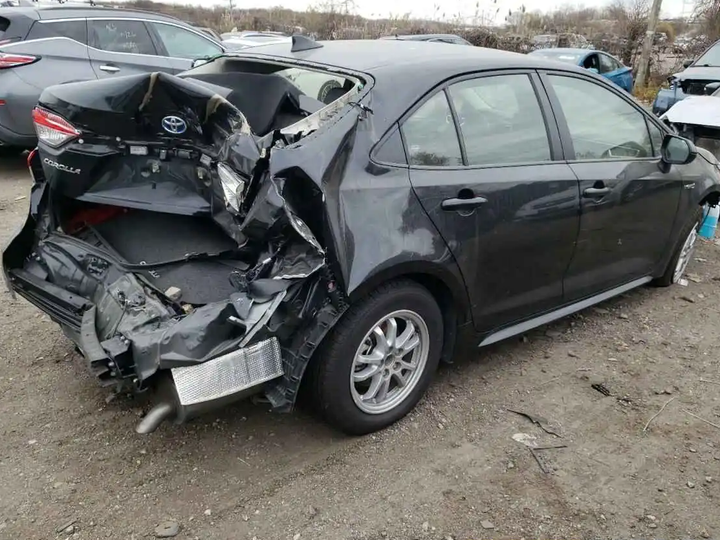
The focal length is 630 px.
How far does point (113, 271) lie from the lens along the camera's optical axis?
2946 mm

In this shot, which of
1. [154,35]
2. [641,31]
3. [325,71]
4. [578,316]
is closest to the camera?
[325,71]

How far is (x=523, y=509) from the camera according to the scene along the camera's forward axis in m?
2.62

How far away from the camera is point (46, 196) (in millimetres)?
3235

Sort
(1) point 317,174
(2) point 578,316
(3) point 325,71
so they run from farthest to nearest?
1. (2) point 578,316
2. (3) point 325,71
3. (1) point 317,174

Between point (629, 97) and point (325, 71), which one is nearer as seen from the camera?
point (325, 71)

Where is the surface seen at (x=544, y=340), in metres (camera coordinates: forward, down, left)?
(4.06, 0.45, -1.18)

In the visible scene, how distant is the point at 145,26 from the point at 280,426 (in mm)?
6494

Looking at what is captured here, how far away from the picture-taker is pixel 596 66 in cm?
1431

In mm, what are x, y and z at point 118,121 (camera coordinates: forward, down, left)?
(2810, -657, 1071)

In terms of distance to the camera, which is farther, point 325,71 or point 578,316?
point 578,316

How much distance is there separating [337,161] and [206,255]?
818mm

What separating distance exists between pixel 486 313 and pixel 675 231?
2016 millimetres

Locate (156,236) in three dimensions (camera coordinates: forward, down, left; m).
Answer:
(3.09, -0.16, 0.99)

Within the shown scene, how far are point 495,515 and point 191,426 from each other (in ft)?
4.82

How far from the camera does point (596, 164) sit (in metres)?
3.63

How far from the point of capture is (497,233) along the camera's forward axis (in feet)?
10.2

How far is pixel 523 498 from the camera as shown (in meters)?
2.69

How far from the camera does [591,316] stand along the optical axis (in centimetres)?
443

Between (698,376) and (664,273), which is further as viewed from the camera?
(664,273)

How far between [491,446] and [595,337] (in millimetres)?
1497

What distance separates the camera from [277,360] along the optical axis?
2.56m

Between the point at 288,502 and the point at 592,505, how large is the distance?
129cm
